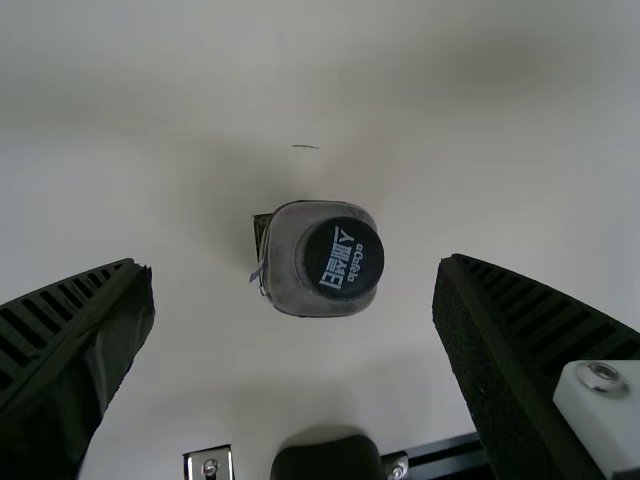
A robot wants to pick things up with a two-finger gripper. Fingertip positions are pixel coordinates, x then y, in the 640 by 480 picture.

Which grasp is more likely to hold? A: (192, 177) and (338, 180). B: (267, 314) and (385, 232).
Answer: B

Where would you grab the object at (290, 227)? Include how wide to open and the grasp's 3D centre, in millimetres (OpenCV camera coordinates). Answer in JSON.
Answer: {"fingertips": [[246, 274], [391, 257]], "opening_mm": 75, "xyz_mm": [1, 16, 197]}

